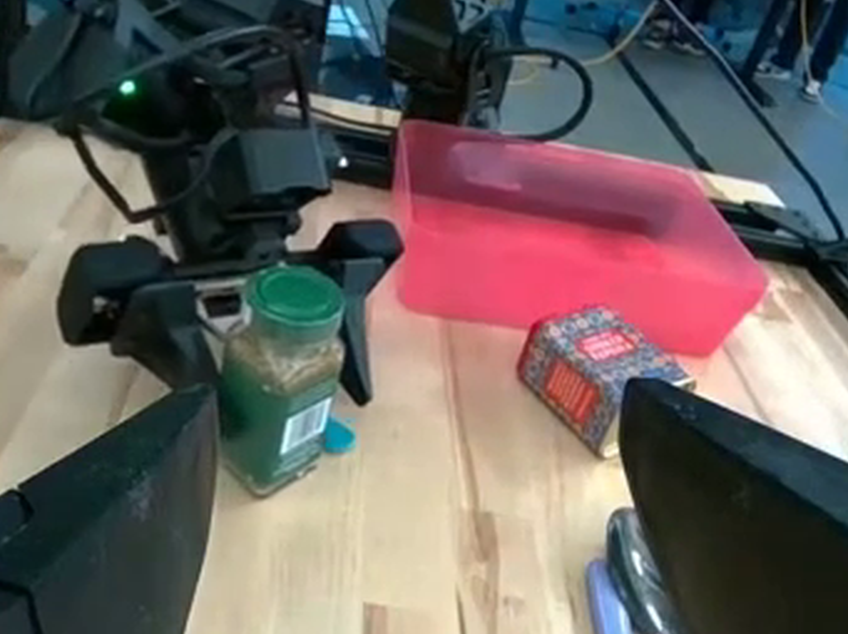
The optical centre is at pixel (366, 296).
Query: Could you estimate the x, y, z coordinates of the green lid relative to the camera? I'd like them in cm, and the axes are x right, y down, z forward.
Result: (-3.0, 0.3, 35.6)
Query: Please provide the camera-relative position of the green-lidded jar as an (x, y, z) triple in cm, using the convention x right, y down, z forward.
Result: (-3.3, 2.5, 35.2)
